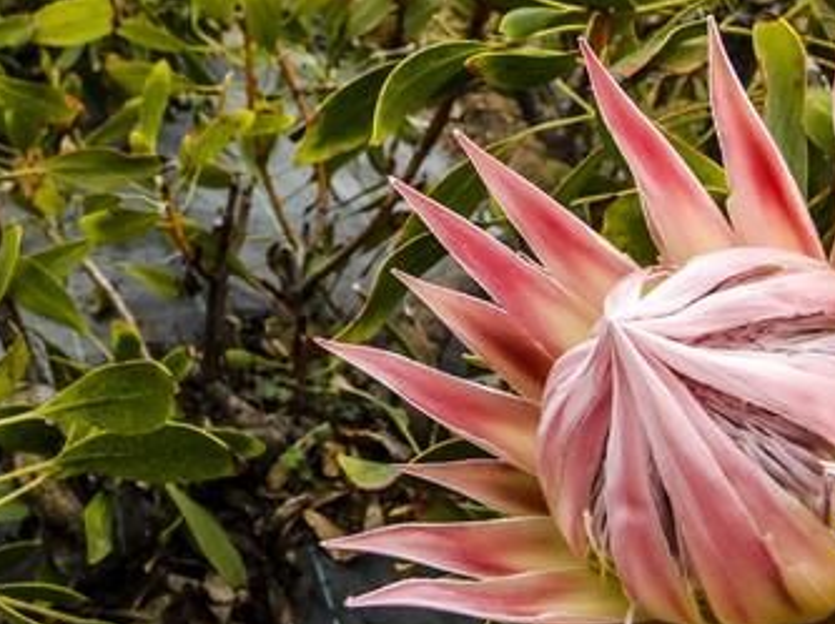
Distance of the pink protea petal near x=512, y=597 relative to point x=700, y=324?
3.3 inches
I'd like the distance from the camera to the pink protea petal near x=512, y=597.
15.5 inches
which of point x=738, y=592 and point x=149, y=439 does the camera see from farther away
point x=149, y=439
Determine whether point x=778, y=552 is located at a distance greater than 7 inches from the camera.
yes
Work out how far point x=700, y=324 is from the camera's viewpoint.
14.7 inches
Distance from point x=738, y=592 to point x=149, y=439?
9.2 inches
